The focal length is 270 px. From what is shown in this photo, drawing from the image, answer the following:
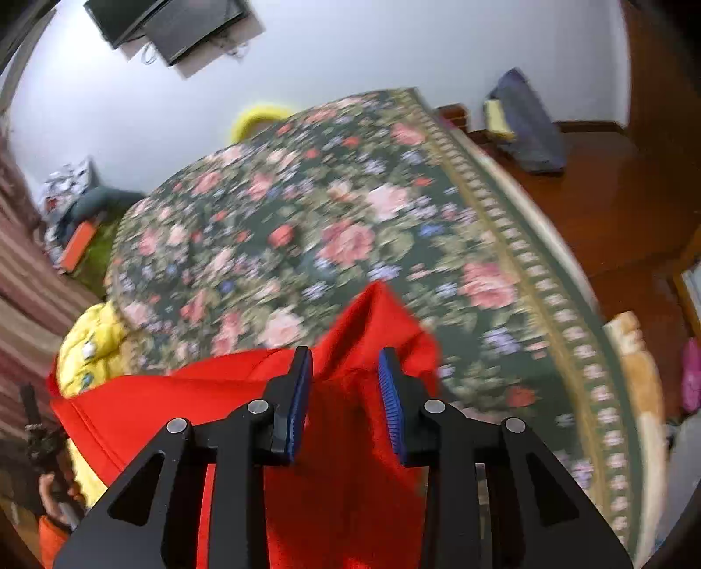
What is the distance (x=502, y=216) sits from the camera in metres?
0.253

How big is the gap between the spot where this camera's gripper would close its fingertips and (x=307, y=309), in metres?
0.131

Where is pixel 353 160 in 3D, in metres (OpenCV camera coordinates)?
(0.014, -0.178, 0.342)

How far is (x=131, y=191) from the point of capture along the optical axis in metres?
1.103

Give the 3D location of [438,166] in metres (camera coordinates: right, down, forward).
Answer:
(0.131, -0.168, 0.324)

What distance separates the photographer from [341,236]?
0.303 meters

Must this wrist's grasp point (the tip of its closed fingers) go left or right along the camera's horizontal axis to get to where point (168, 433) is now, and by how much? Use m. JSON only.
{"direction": "left", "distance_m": 0.053}

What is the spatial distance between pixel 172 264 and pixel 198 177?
191 millimetres

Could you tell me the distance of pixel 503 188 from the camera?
276 millimetres

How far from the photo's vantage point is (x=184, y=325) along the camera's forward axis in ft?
1.370

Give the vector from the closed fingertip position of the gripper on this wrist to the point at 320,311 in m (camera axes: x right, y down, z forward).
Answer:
(-0.023, -0.015, 0.124)

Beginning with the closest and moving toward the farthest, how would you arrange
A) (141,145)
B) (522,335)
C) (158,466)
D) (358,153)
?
(158,466), (522,335), (358,153), (141,145)

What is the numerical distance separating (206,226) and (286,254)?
0.757ft

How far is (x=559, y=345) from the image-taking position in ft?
0.505

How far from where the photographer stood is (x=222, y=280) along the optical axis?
1.071ft

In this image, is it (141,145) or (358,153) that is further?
(141,145)

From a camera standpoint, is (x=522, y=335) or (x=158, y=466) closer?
(x=158, y=466)

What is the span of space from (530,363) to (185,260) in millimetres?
506

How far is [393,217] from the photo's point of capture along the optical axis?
303mm

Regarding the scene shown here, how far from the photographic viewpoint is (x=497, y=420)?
0.451ft

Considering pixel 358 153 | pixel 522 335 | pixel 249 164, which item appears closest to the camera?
pixel 522 335

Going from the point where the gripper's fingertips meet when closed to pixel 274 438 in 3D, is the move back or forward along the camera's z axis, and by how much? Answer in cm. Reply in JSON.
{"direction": "back", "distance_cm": 6.2}

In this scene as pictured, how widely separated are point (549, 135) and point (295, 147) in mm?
1069

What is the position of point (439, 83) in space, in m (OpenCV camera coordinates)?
(0.415, -0.884, 0.850)

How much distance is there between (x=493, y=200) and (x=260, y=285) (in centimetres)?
29.1

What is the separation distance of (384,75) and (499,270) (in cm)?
106.4
